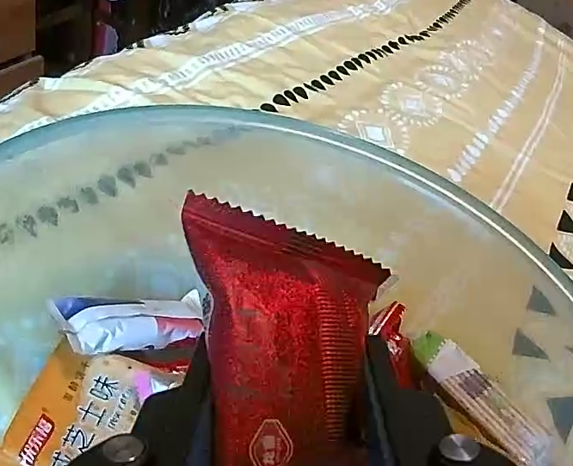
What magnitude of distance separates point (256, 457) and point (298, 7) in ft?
2.25

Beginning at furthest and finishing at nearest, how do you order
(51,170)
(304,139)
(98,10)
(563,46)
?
(98,10)
(563,46)
(304,139)
(51,170)

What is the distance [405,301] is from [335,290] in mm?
194

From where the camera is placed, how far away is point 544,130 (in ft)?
2.15

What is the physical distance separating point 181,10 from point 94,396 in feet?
4.10

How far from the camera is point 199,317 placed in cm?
29.3

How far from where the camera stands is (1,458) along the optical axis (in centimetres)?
19.1

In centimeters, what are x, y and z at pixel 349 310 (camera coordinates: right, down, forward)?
(1.4, 1.7, 11.3)

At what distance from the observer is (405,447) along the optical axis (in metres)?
0.08

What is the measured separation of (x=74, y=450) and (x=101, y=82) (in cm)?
36.0

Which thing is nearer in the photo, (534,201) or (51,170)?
(51,170)

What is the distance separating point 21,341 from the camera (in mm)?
255

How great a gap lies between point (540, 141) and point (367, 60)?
0.826 ft

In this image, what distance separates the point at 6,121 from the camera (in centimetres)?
40.3

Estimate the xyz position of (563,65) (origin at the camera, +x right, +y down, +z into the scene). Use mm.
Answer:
(542, -325, 896)

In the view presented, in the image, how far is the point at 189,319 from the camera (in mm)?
284

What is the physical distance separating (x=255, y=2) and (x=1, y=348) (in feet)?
1.88

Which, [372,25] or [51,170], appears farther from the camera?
[372,25]

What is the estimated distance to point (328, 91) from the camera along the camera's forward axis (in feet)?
1.84

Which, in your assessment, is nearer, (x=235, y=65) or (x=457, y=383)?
(x=457, y=383)

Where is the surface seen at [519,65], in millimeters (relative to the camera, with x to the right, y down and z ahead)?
(397, -285, 810)

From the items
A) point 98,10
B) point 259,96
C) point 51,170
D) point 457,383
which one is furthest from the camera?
point 98,10

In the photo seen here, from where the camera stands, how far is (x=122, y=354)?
24.8 centimetres
